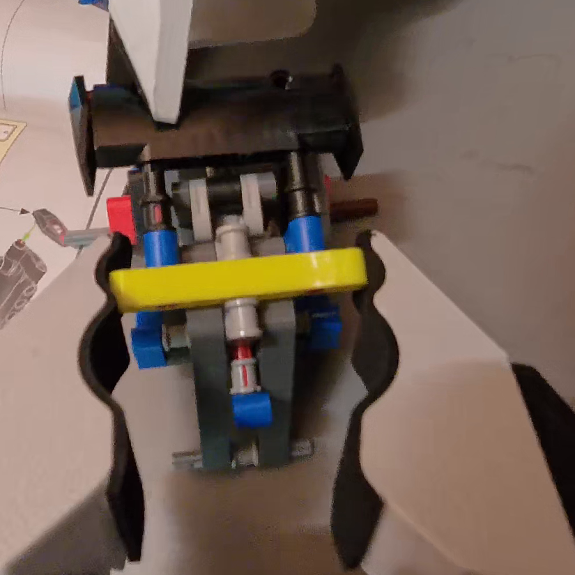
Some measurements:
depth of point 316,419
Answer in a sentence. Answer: The depth is 16.4 cm.
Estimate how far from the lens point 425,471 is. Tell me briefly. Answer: Maybe 7.6 cm.
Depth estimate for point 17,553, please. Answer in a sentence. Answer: It's 6.1 cm away.
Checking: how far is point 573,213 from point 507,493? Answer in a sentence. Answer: I get 13.6 cm.
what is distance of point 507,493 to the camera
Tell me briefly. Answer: 7.4 cm from the camera.
